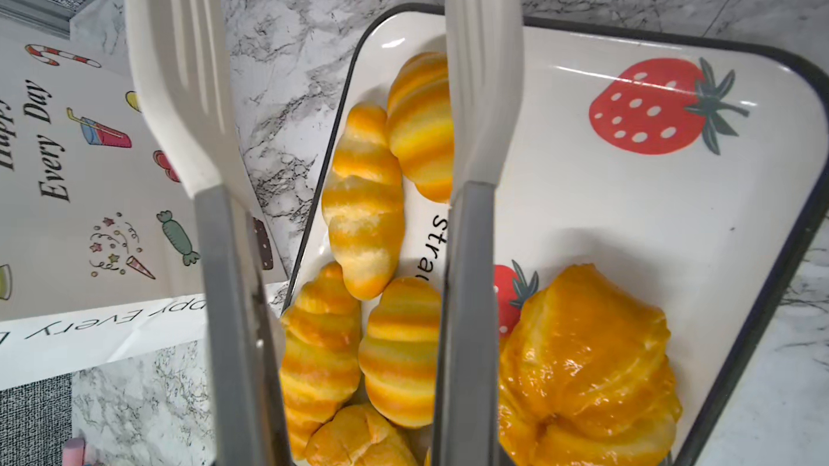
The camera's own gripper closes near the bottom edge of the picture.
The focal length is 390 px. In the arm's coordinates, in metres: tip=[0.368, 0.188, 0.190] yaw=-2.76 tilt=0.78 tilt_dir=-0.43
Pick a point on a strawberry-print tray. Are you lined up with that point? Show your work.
Strawberry-print tray: at (677, 165)
Spot straight below the gripper: (362, 441)
Offset right in the picture ≈ 0.078 m
Offset up in the picture ≈ 0.083 m
Picture right, in the arm's axes = (cos(yaw), sin(yaw)) = (cos(-2.76), sin(-2.76)) = (-0.928, -0.372)
Picture up, in the arm's axes = (-sin(yaw), cos(yaw)) = (0.372, -0.928)
Move = offset right × picture right + offset up × picture up = 0.078 × (-0.928, -0.372) + 0.083 × (0.372, -0.928) = (-0.042, -0.106) m
Target = tip + move = (0.368, 0.188) + (-0.042, -0.106) = (0.326, 0.082) m
Distance to move = √((-0.042)² + (-0.106)²) = 0.114 m
Lined up (within 0.02 m)? 0.114 ≥ 0.02, so no
